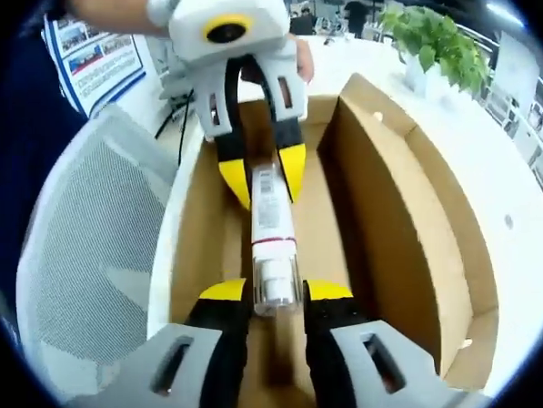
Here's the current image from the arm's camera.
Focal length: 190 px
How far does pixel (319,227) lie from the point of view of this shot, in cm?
Roughly 20.2 cm from the viewpoint.
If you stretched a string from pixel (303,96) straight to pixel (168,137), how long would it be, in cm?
It's about 218.9 cm.
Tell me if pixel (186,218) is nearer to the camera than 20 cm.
Yes
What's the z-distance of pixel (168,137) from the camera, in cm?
That's 184.6 cm.
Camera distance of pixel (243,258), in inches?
Pixel (243,258) sits about 7.6 in away.
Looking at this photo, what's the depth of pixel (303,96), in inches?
4.9 in from the camera.
